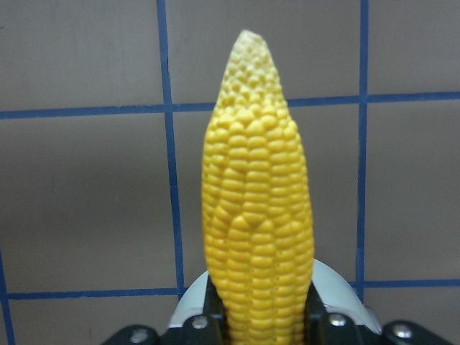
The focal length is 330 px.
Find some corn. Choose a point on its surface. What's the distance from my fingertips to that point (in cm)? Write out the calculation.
Where the fingertips would meet: pixel (257, 293), depth ≈ 16.0 cm
Corn: pixel (257, 222), depth ≈ 11.4 cm
Forward = object depth - fingertip depth = 11.4 - 16.0 = -4.6 cm
Right of the fingertips ≈ -0.3 cm
Down from the fingertips ≈ -4.1 cm
Straight-line distance = sqrt(forward^2 + right^2 + down^2) = sqrt((-4.6)^2 + (-0.3)^2 + (-4.1)^2) = 6.2 cm
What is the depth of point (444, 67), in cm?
39.8
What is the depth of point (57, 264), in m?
0.433
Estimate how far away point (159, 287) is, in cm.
43.8
